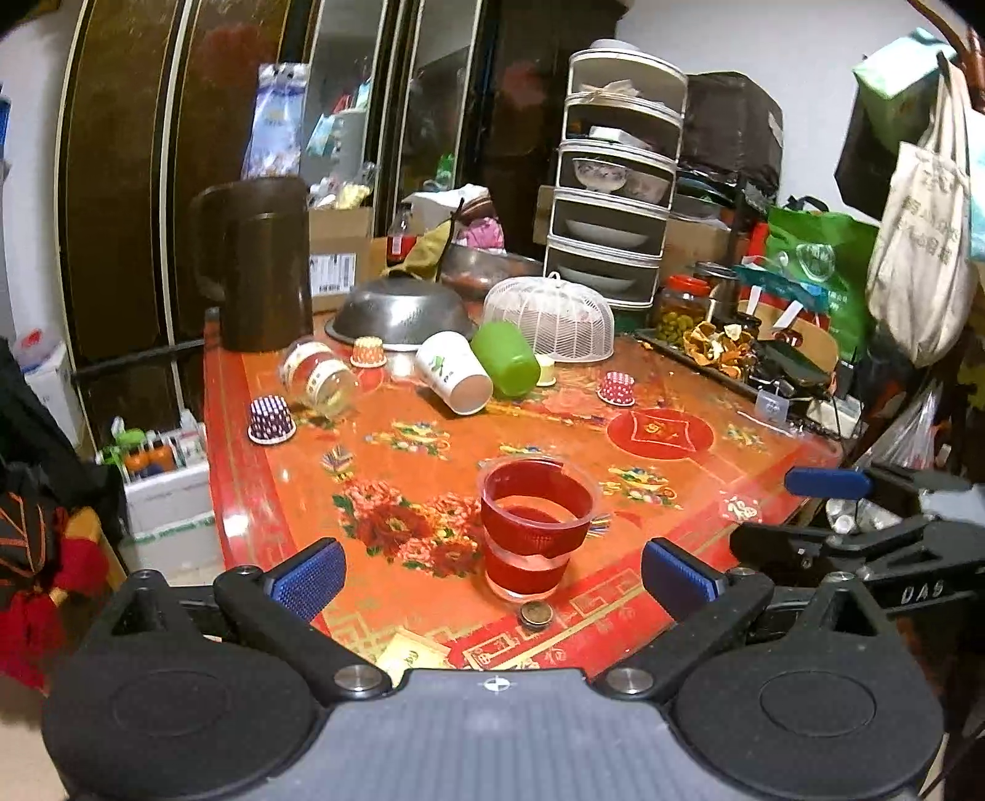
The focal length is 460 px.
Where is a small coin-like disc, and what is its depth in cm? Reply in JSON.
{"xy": [536, 614], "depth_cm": 26.0}
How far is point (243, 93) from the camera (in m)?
0.750
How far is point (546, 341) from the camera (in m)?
0.620
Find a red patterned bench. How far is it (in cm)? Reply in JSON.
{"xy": [665, 511], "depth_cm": 36.9}
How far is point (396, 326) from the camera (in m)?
0.622
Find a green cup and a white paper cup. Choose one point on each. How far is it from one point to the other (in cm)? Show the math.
Green cup: at (506, 359), depth ~ 49.5 cm
White paper cup: at (455, 371), depth ~ 44.7 cm
Gap across the image ~ 5.5 cm
Depth gap = 49.5 - 44.7 = 4.8 cm
Distance = sqrt(gap across the image**2 + depth gap**2) = sqrt(5.5**2 + 4.8**2) = 7.3 cm
